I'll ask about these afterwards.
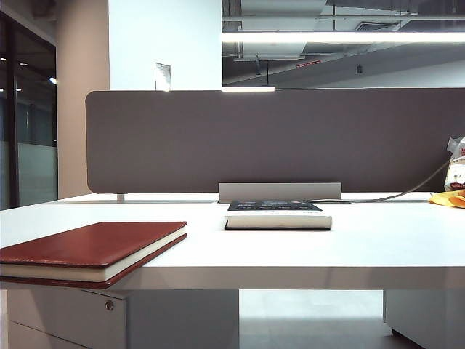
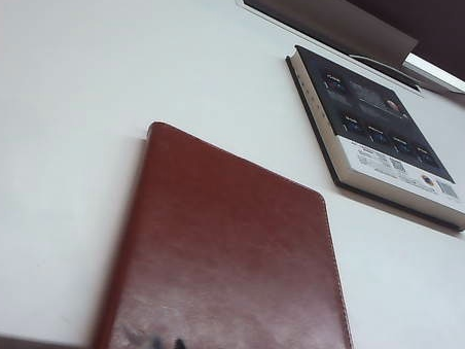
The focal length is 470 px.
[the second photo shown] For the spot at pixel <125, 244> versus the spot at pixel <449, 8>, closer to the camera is the spot at pixel <125, 244>.
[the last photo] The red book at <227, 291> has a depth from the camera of 257mm.
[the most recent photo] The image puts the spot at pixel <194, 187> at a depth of 305mm.
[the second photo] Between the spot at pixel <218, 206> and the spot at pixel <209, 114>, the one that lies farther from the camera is the spot at pixel <209, 114>.
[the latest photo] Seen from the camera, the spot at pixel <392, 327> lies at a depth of 346mm.
